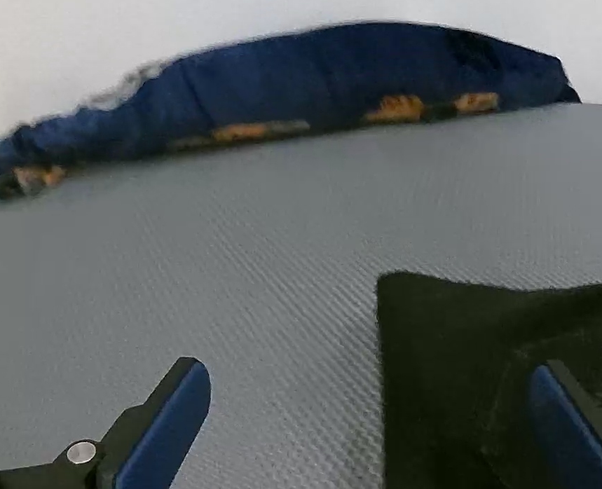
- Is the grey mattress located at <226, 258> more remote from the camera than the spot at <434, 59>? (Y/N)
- N
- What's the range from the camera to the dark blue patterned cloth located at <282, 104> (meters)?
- 0.474 meters
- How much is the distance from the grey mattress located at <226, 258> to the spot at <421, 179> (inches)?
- 7.6 inches
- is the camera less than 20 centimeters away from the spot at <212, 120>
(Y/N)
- N
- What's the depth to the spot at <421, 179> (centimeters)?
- 38.8 centimeters
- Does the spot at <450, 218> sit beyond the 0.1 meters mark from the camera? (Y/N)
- Y
